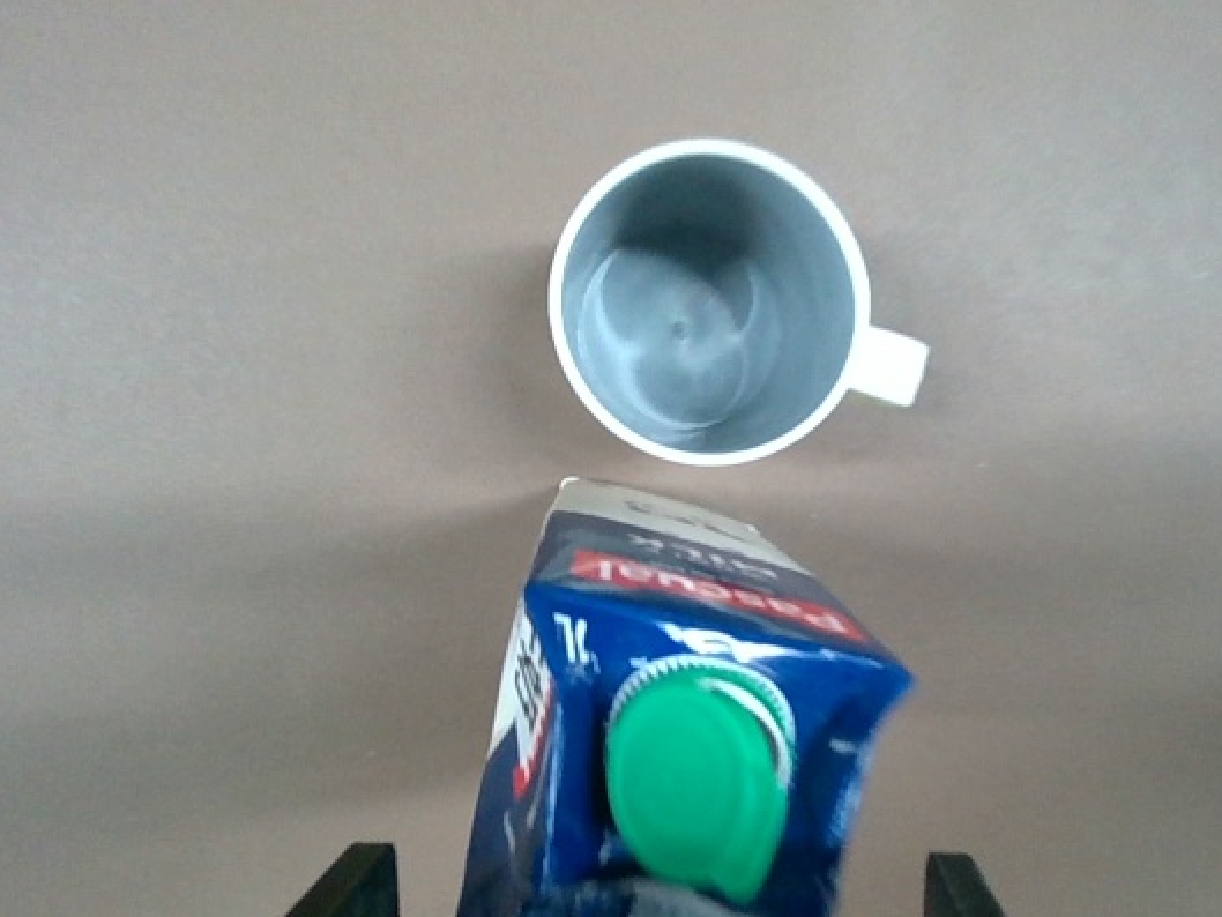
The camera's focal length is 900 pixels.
Q: Does `assert z(the cup) >= z(the green cap located at (698, 749))` pass, with z the distance along the camera's optical axis? Answer in JSON.
A: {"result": "yes"}
Q: If the arm drove the camera straight at either of the cup or the green cap located at (698, 749) at the same speed, which would leave more time to stop before impact? Answer in JSON.
A: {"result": "the cup"}
